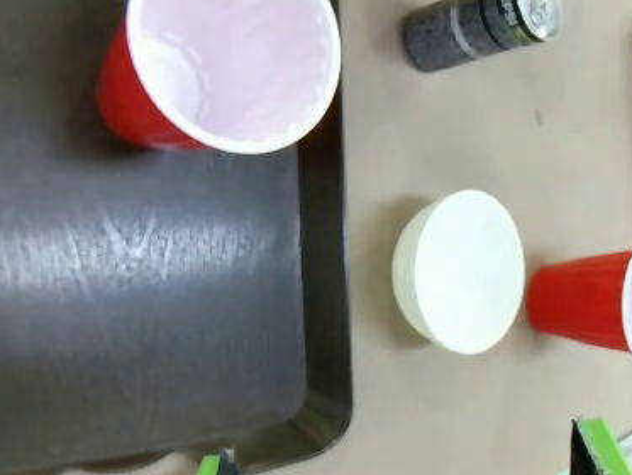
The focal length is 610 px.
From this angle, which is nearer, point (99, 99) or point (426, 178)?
point (99, 99)

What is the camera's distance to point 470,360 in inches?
19.48

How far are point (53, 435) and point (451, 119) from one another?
374mm

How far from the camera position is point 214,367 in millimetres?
370

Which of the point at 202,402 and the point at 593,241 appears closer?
the point at 202,402

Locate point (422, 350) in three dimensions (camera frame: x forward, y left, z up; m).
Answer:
(0.465, -0.082, -0.088)

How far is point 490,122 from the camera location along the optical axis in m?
0.515

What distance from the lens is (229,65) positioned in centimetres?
31.6

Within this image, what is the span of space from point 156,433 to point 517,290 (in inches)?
10.96

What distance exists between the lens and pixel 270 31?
0.291m

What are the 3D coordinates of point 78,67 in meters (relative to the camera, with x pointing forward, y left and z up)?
(0.320, 0.135, 0.094)

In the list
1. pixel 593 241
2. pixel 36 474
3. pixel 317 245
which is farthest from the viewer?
pixel 593 241

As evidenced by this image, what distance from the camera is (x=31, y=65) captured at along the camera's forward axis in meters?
0.302

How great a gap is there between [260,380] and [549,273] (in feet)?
0.925

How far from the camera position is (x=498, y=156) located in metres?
0.520

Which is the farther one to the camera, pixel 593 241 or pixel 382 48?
pixel 593 241

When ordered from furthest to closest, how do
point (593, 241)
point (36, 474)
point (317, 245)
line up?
1. point (593, 241)
2. point (317, 245)
3. point (36, 474)

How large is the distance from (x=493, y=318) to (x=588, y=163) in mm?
266

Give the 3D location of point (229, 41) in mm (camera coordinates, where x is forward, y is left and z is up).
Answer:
(308, 46, 102)

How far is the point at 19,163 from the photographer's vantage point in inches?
11.73

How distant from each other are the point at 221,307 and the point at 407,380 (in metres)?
0.166

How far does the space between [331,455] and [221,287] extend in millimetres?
149

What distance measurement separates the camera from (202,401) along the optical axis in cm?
36.2
